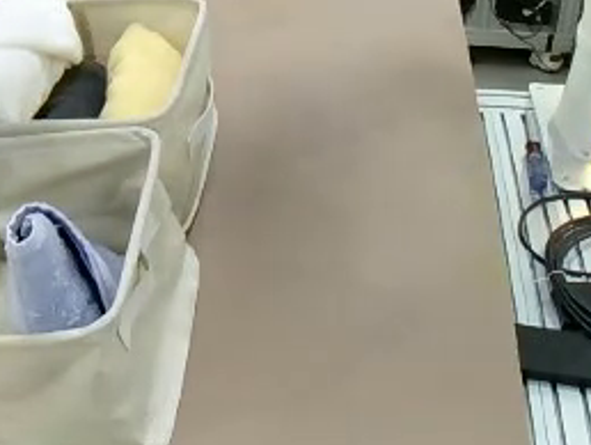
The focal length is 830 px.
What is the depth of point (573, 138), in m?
1.040
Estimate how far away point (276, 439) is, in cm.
59.4
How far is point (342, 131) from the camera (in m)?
0.850
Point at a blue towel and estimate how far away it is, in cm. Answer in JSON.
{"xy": [60, 276], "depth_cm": 46.5}
